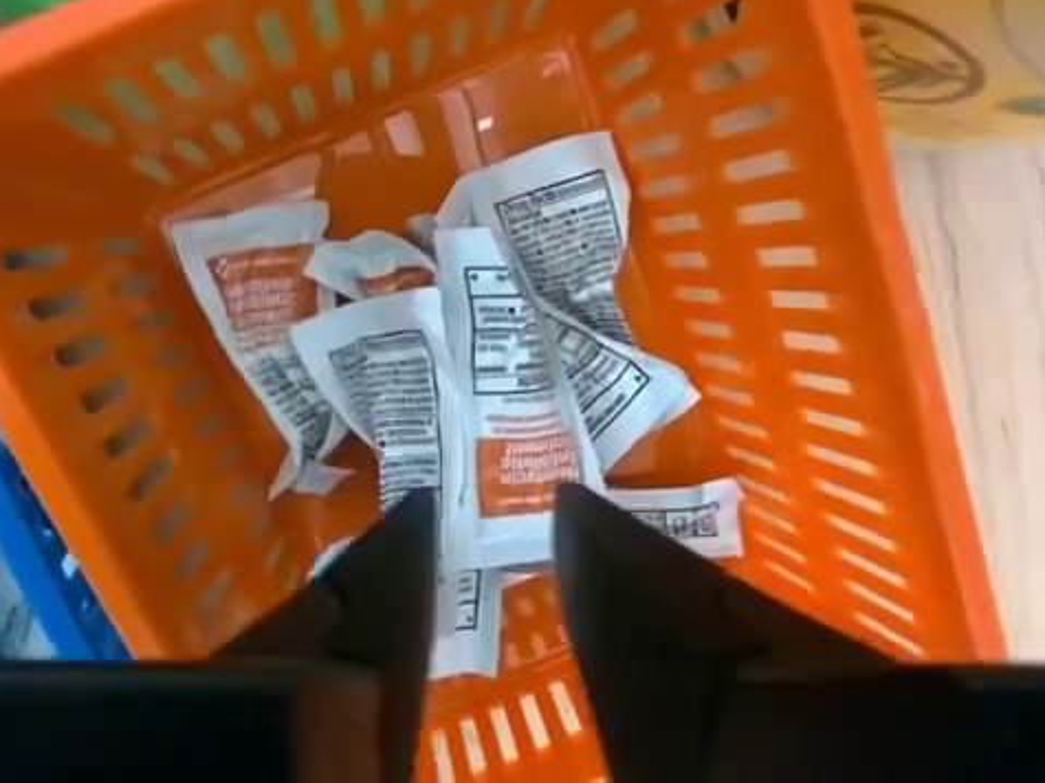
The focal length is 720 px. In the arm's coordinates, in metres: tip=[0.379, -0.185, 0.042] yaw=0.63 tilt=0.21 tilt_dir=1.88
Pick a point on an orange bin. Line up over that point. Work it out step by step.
Orange bin: pixel (839, 300)
Going straight down, the gripper lands at: (471, 467)
Offset right in the picture: about 0.047 m
Offset up in the picture: about 0.032 m
Picture right, in the arm's axes = (cos(yaw), sin(yaw)) = (cos(0.63), sin(0.63)) = (0.808, 0.589)
Picture up, in the arm's axes = (-sin(yaw), cos(yaw)) = (-0.589, 0.808)
Move = offset right * picture right + offset up * picture up = 0.047 * (0.808, 0.589) + 0.032 * (-0.589, 0.808) = (0.019, 0.054) m
Goal = tip + move = (0.379, -0.185) + (0.019, 0.054) = (0.398, -0.131) m
Length of the move = sqrt(0.019^2 + 0.054^2) = 0.057 m
Lined up before the move (within 0.02 m)? 0.057 >= 0.02, so no
